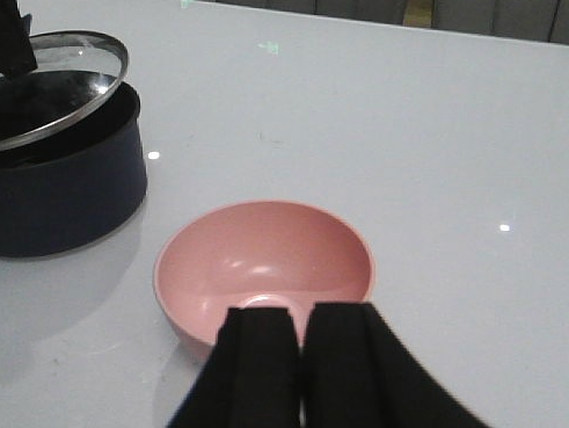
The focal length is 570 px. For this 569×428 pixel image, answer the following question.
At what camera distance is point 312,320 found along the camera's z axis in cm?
10.8

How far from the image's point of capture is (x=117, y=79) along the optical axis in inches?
17.20

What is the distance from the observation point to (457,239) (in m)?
0.459

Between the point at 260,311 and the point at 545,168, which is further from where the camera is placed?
the point at 545,168

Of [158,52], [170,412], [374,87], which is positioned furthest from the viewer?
[158,52]

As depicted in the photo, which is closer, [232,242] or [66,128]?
[232,242]

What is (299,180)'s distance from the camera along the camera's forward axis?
1.745 ft

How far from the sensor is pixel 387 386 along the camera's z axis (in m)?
0.085

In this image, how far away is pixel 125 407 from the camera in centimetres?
34.3

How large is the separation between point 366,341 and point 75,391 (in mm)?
301

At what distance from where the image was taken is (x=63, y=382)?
1.175 ft

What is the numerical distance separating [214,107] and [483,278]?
36.6 cm

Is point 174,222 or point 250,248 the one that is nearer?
point 250,248

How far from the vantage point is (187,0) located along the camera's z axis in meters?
0.976

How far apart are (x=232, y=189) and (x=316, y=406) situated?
1.446ft

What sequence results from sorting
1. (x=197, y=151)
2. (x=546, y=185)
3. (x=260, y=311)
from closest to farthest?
(x=260, y=311) → (x=546, y=185) → (x=197, y=151)

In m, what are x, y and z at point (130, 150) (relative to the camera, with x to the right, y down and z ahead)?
(-0.122, -0.051, 0.451)

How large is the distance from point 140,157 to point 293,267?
17.3cm

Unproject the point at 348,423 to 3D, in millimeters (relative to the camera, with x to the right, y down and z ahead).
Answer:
(9, 30, 82)

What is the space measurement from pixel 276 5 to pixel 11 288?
3.618ft

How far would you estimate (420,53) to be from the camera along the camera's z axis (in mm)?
771

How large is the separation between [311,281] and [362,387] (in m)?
0.310

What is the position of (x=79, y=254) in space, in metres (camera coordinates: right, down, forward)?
(-0.161, 0.032, 0.451)
